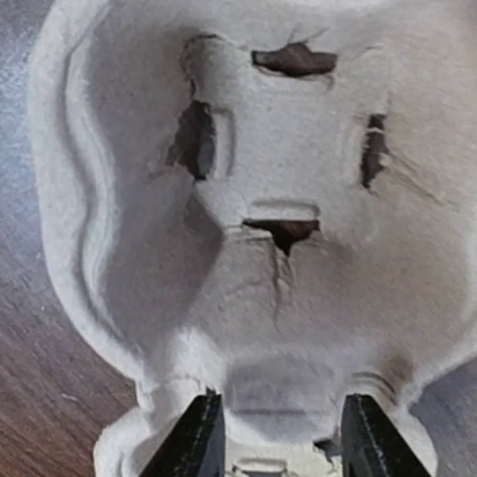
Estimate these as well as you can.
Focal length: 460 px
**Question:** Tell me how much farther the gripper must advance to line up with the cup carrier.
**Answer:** 0.05m forward.

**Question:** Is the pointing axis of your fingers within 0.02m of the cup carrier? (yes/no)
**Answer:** no

